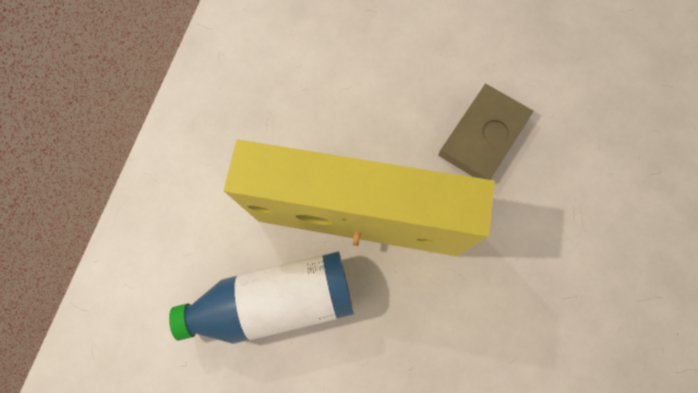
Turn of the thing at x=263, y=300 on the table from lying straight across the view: 13°
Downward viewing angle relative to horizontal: 75°
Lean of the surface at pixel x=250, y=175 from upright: 90°
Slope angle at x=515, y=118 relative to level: 0°
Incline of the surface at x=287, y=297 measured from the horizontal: 6°
